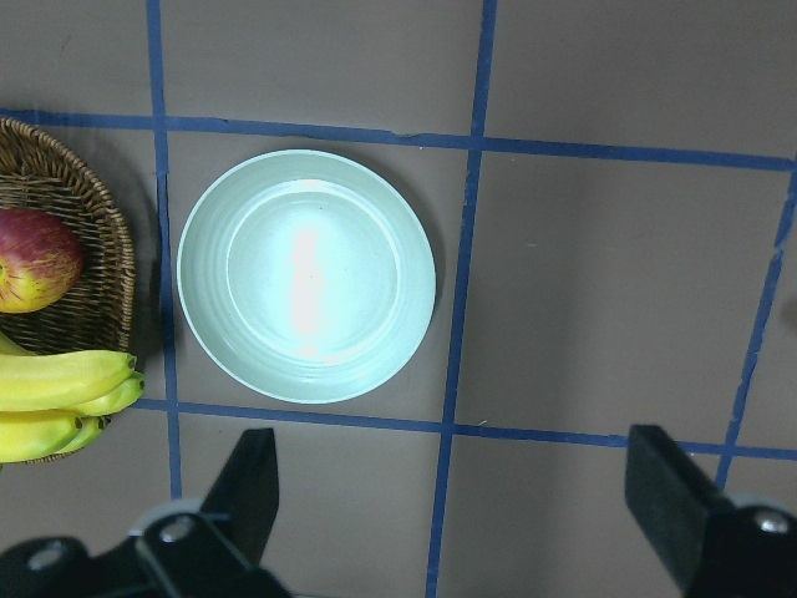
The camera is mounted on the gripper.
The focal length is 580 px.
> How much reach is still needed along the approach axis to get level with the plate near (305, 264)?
Approx. 300 millimetres
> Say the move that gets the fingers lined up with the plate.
Left: 98 millimetres and up: 2 millimetres
